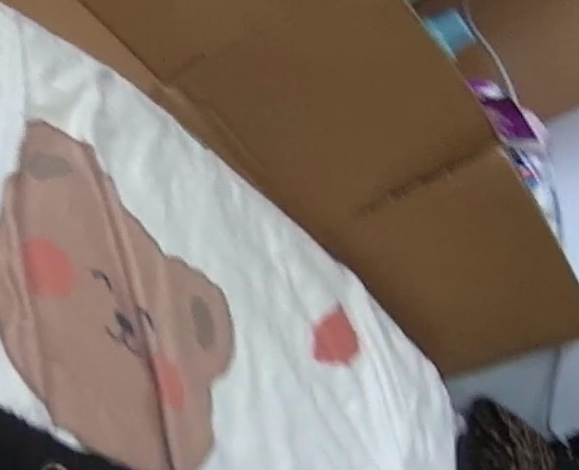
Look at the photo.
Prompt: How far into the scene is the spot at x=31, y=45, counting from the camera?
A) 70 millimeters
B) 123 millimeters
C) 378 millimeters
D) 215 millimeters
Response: C

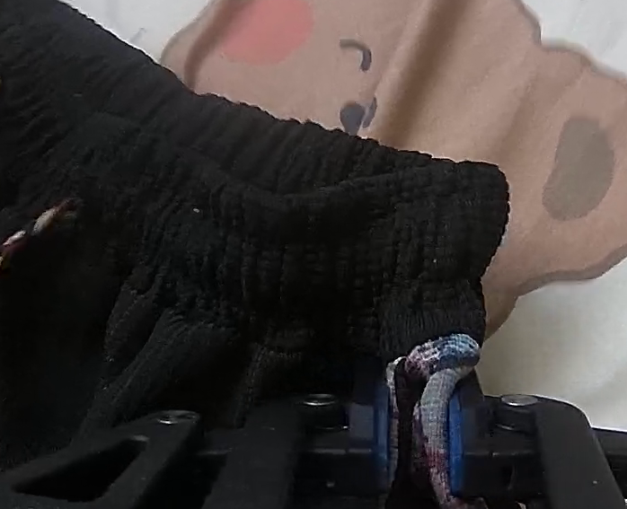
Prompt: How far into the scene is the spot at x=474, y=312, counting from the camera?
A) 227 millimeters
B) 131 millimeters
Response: B

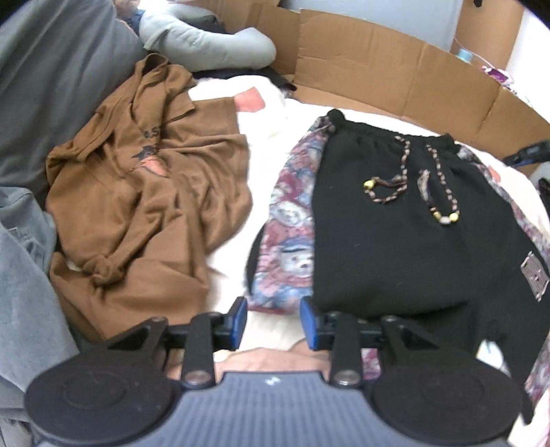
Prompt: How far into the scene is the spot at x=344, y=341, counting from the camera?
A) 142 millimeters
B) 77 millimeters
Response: B

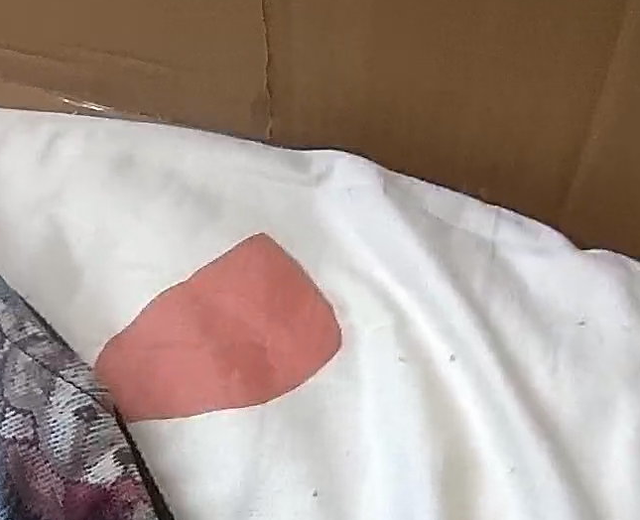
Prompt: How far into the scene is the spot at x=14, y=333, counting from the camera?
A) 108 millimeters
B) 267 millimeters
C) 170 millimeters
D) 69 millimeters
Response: C

